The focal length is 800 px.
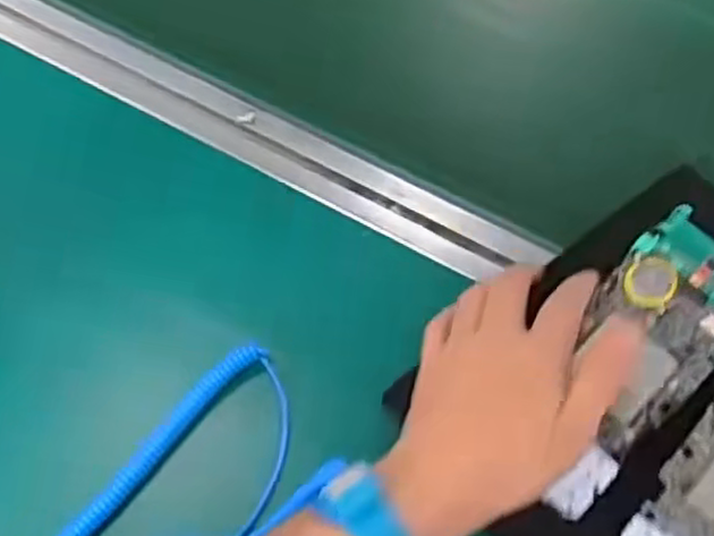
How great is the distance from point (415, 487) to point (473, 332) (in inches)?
3.41

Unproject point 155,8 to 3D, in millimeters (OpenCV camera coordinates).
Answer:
(-192, -248, 759)

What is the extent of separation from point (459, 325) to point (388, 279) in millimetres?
323

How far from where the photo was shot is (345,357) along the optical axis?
74.1cm

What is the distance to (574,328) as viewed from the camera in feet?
1.259

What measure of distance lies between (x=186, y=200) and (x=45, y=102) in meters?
0.151

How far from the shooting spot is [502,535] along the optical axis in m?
0.392

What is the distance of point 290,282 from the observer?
756 millimetres

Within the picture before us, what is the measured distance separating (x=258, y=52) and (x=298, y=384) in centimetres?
34.5

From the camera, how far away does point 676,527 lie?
37.5 centimetres

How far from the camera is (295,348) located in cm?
75.3

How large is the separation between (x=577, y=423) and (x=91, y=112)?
54.7 centimetres

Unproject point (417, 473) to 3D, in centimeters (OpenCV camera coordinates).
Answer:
(2.6, 8.9, 35.0)

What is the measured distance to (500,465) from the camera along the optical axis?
1.142ft

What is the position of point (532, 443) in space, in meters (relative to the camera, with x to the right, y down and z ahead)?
(0.076, 0.076, 0.348)

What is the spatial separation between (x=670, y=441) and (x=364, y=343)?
0.379 meters

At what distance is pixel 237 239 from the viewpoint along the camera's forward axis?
757mm

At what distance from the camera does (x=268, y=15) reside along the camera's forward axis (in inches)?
32.58
